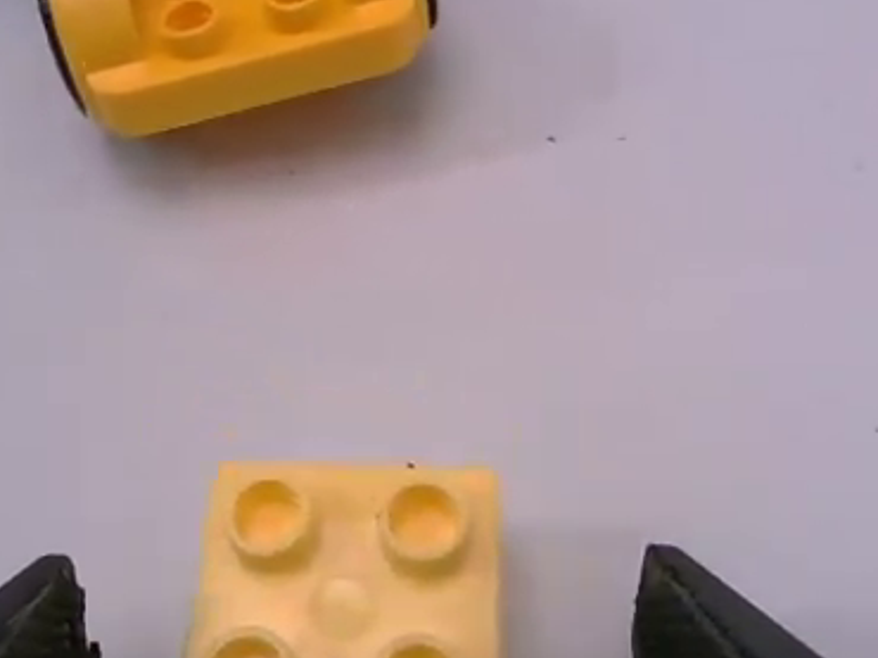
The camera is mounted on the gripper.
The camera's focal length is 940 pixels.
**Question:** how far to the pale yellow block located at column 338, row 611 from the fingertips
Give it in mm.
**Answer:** 3mm

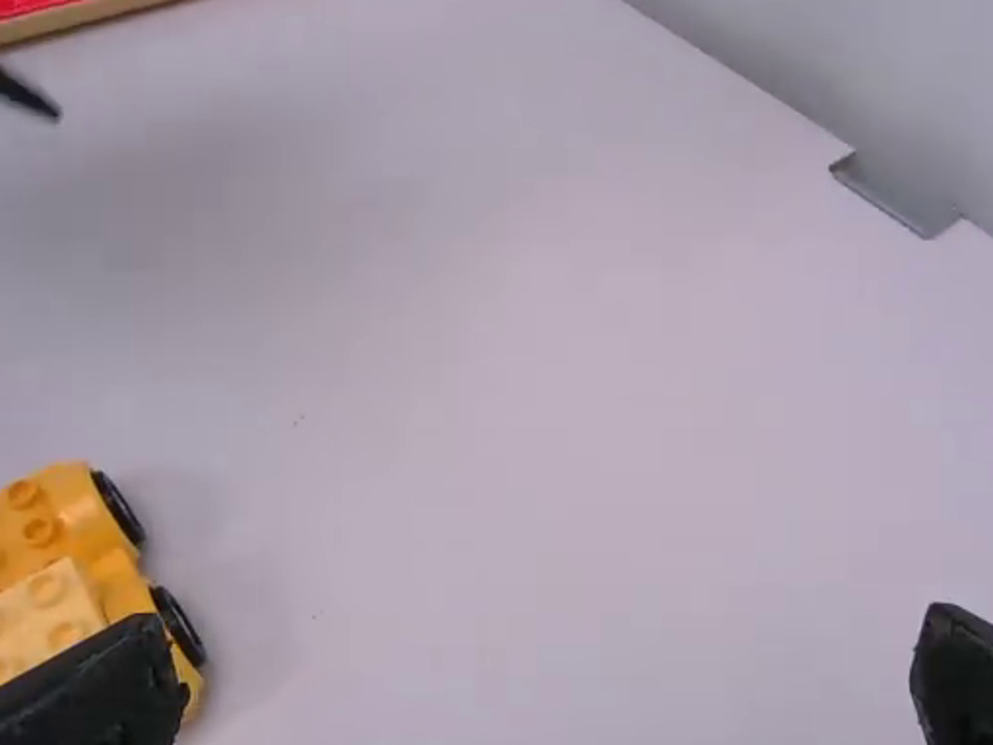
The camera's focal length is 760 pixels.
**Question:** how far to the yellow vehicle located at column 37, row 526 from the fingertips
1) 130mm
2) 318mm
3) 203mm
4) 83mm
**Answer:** 3)

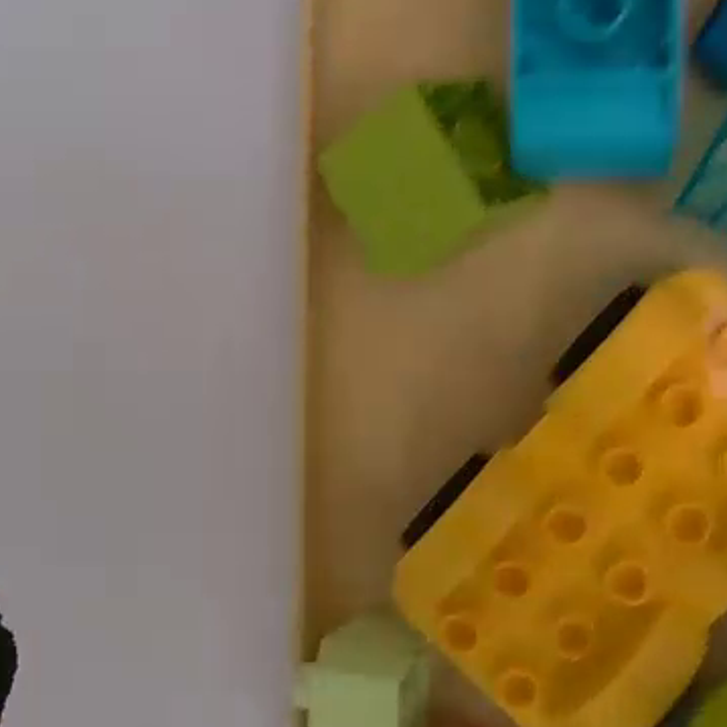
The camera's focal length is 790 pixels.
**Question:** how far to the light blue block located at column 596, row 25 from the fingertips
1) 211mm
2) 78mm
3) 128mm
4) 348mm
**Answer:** 3)

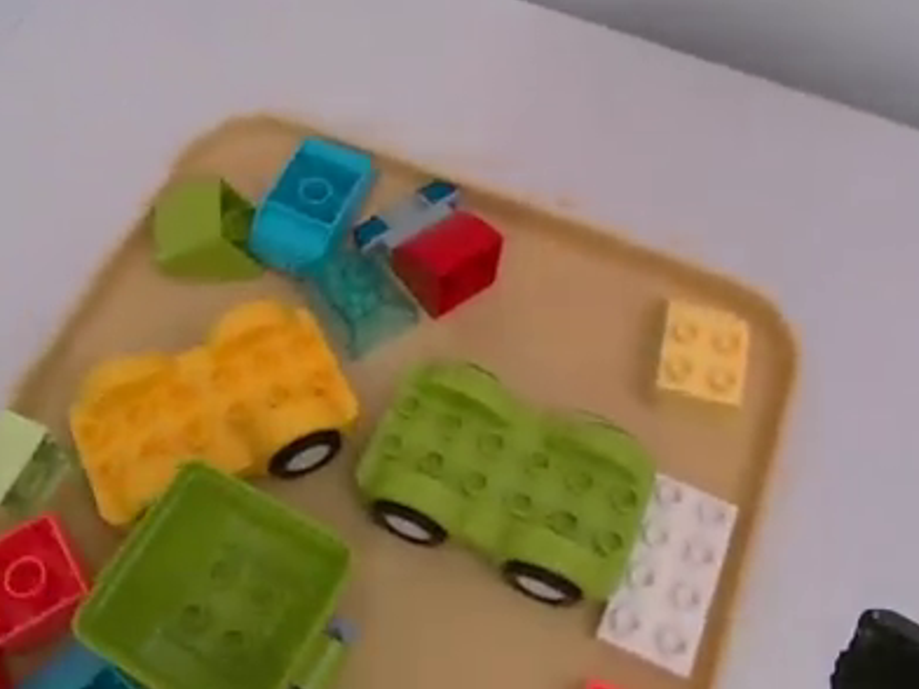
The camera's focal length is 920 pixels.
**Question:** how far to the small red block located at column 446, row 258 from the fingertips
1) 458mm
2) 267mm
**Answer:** 2)

